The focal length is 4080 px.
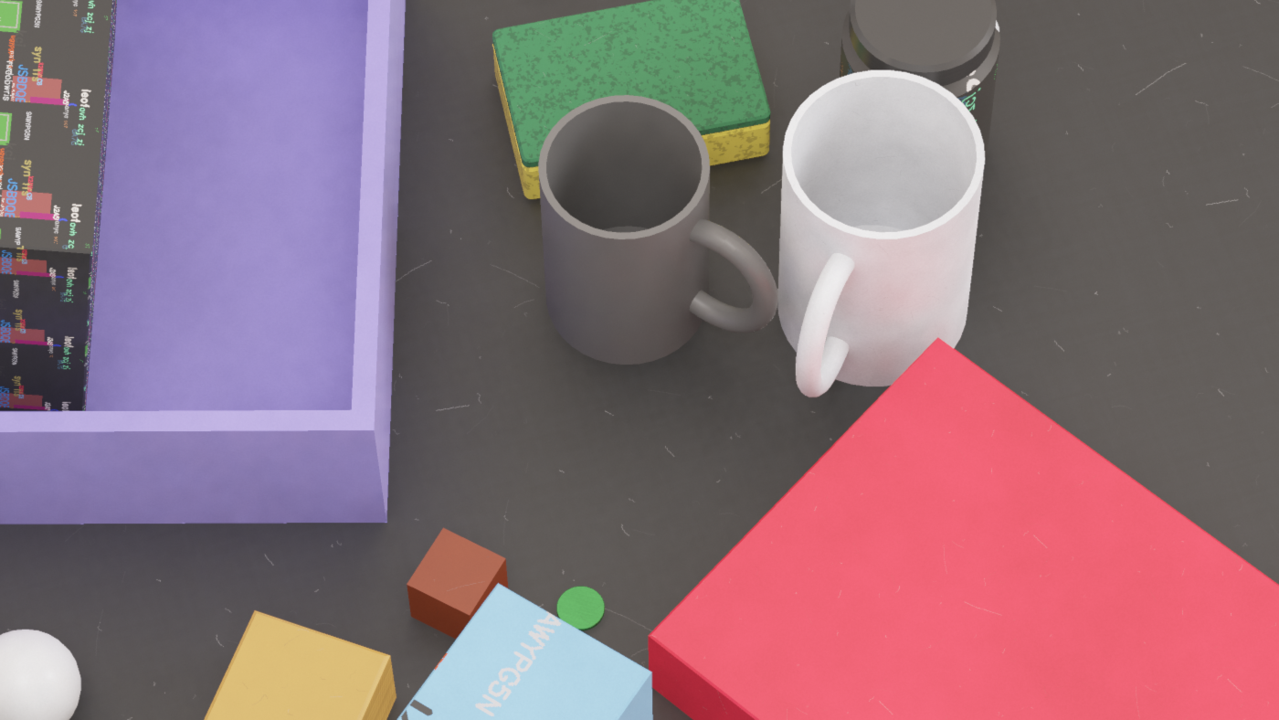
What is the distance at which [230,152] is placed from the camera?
5.579ft

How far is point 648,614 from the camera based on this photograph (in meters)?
1.594

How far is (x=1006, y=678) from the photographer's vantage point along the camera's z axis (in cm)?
152.9

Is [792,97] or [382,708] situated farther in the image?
[792,97]

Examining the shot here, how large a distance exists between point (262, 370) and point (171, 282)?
0.188 ft

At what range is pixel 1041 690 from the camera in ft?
5.008

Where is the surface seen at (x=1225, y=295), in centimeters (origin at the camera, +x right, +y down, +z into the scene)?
(23.9, -2.6, 166.4)

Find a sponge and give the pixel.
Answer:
(635, 60)

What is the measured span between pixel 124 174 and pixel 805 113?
0.993ft

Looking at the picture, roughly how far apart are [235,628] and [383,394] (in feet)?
0.355

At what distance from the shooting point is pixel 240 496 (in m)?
1.597

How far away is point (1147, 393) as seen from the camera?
5.384ft

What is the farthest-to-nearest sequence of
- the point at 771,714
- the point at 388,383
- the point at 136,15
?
the point at 136,15 → the point at 388,383 → the point at 771,714

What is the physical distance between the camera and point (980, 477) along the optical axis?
157.2 cm

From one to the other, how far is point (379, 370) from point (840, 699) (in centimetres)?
22.2

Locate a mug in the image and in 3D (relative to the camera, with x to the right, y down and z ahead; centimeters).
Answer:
(876,183), at (9.6, -7.2, 165.0)

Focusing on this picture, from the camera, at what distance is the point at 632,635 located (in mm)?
1589

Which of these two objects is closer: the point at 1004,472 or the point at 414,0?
the point at 1004,472

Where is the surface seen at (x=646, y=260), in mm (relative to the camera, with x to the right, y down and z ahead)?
(3, -38, 1583)
